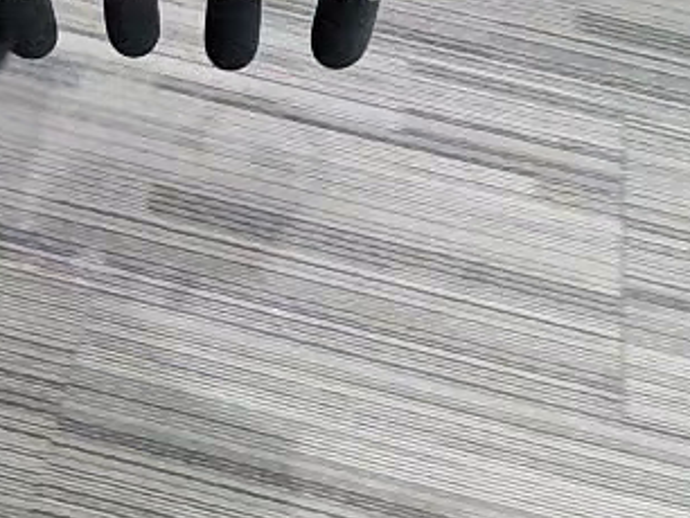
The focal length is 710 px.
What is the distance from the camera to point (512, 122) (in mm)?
726

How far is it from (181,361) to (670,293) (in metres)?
0.44

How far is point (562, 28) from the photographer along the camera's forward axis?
77.7cm

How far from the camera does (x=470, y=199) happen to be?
68.9 centimetres

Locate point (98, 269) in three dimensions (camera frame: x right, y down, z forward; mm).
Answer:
(-205, 10, 567)

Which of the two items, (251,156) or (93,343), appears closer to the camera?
(93,343)

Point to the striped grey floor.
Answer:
(395, 320)

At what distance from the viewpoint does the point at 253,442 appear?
0.57 metres

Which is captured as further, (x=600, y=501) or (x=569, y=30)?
(x=569, y=30)

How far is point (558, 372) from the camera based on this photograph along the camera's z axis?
66.2 cm

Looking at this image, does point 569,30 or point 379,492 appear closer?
point 379,492

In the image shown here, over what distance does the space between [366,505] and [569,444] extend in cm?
17.9

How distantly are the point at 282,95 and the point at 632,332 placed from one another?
369 millimetres

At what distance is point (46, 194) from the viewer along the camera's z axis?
569 mm

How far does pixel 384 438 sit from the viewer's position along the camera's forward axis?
0.60 metres

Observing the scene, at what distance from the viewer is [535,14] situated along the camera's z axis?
77.3 cm

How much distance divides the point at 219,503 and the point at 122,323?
15.9 centimetres

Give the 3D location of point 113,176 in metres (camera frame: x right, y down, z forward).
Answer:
(-0.201, -0.071, 0.592)
